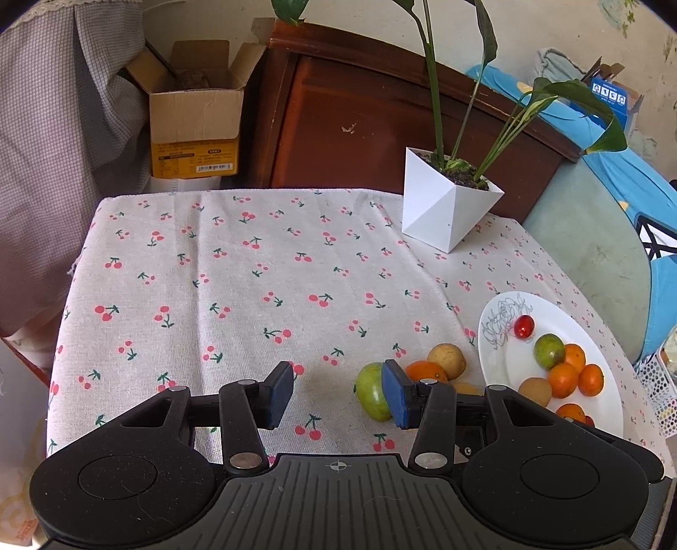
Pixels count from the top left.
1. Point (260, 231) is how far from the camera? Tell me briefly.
About 26.6 cm.
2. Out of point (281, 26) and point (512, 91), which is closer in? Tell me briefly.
Point (281, 26) sits closer.
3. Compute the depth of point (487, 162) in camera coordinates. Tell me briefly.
It's about 28.4 cm away.
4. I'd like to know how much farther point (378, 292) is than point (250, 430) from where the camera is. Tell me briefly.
About 18.2 cm.
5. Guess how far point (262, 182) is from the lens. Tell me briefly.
Roughly 31.8 cm from the viewpoint.
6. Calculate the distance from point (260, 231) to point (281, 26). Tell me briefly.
Close to 18.1 cm.
